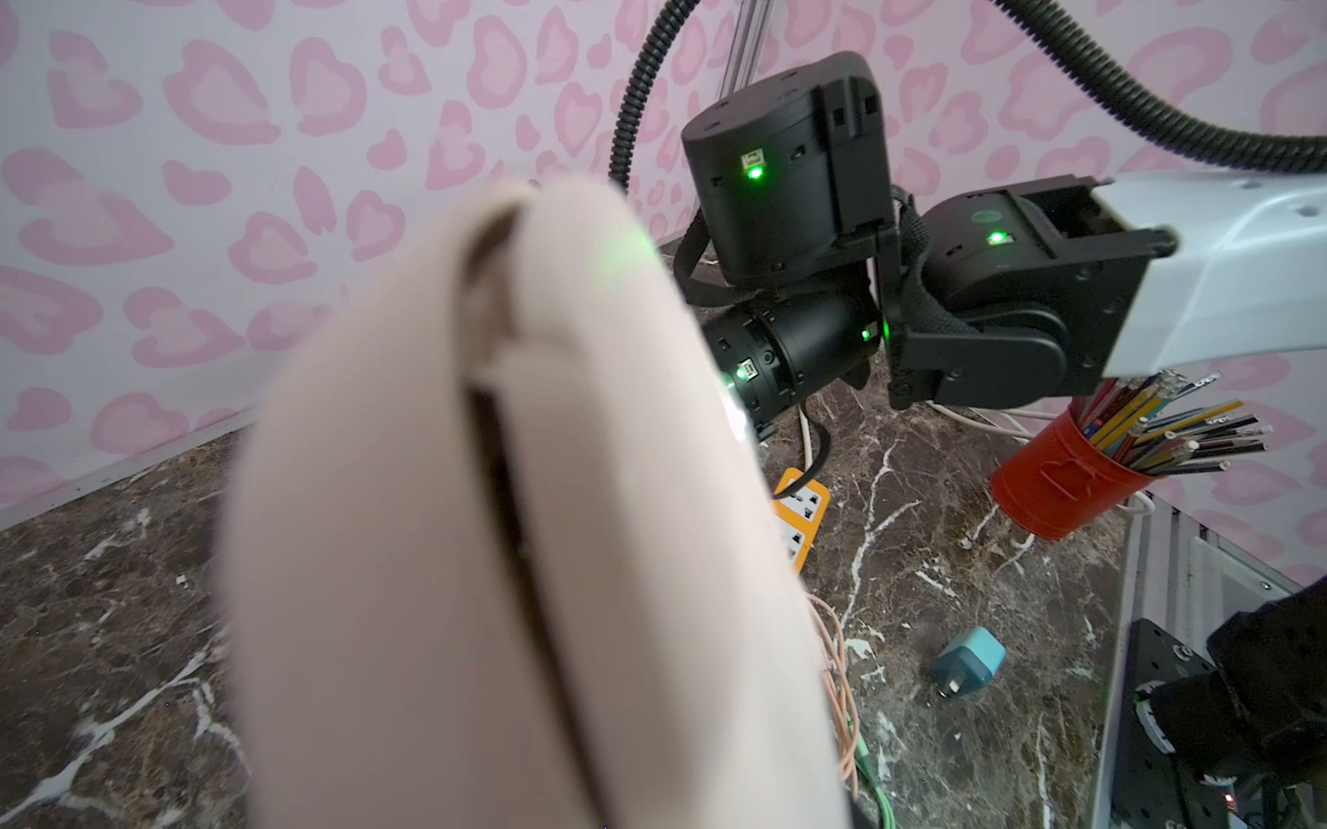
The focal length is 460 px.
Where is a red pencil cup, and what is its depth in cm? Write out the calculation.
Pixel: (1057, 485)
Edges: (1018, 524), (1101, 453)
Apparent size = √((1101 − 1018)² + (524 − 453)²) = 109 px
Real size ≈ 11.0 cm
Distance from the camera = focal length × real size / apparent size = 460 × 11.0 / 109 = 46.4 cm
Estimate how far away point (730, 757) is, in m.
0.06
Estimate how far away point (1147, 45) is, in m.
0.45
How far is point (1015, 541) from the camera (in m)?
0.51
